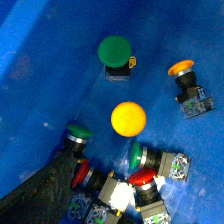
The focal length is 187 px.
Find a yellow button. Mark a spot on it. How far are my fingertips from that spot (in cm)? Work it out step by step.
Where the fingertips would meet: pixel (147, 153), depth ≈ 10.2 cm
Yellow button: pixel (128, 118), depth ≈ 20.0 cm
Ahead = object depth - fingertip depth = 20.0 - 10.2 = 9.8 cm
Right of the fingertips ≈ -1.2 cm
Down from the fingertips ≈ -1.7 cm
Straight-line distance = √(ahead² + right² + down²) = √(9.8² + (-1.2)² + (-1.7)²) = 10.0 cm
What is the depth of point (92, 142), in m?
0.266
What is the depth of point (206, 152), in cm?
26.6
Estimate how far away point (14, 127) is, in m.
0.138
